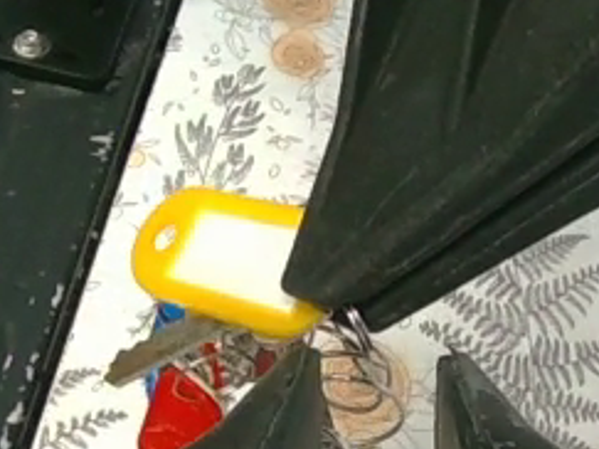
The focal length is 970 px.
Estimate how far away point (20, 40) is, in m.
0.42
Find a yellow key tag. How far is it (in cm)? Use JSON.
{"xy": [210, 250], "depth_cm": 16.8}
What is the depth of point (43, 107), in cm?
41.7
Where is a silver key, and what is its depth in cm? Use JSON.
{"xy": [183, 336], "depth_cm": 17.4}
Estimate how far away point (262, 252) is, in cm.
16.4
